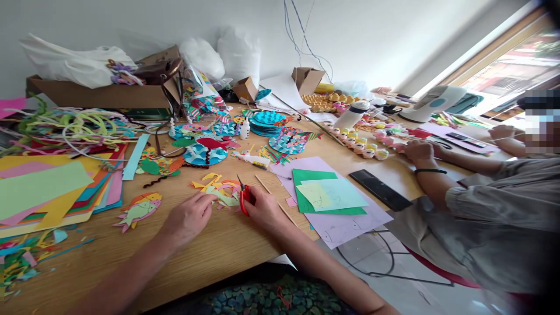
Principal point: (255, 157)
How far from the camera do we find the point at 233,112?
2.395 ft

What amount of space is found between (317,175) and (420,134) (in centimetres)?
78.4

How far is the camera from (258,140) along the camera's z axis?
0.553 m

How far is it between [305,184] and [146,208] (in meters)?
0.400

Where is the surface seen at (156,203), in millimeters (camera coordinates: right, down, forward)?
(-229, 141, 317)

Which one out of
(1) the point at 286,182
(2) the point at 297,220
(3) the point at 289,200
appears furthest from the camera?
(1) the point at 286,182

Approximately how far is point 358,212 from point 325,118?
2.236 feet

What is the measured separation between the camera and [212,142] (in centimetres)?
36.7

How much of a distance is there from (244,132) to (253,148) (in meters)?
0.088

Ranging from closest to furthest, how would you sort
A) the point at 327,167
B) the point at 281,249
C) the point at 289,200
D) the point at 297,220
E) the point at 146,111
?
the point at 281,249
the point at 297,220
the point at 289,200
the point at 327,167
the point at 146,111

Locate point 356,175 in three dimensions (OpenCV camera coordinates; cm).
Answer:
(33.6, 8.4, 45.6)

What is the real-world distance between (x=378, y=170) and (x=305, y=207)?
1.223 feet

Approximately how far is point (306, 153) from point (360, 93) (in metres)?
1.060

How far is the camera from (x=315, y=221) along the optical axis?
320 mm

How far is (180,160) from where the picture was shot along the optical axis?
418 millimetres

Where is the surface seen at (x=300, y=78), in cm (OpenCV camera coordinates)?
(30.7, -70.6, 93.1)

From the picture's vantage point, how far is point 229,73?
2.716 feet

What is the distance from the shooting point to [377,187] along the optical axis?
0.427 metres

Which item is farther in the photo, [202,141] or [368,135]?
[368,135]

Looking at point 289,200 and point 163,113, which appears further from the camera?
point 163,113

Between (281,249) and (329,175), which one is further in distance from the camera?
(329,175)

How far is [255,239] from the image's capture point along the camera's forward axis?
0.278 m

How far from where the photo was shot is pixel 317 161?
19.30 inches
